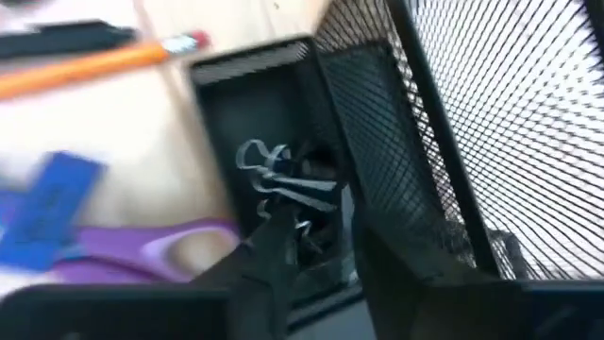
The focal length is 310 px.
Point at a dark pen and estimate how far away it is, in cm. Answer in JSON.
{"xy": [85, 37], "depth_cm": 14.1}
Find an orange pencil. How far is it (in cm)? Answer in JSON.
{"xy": [142, 55], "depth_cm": 14.8}
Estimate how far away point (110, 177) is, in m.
0.147
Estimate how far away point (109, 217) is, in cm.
14.6
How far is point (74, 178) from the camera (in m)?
0.136
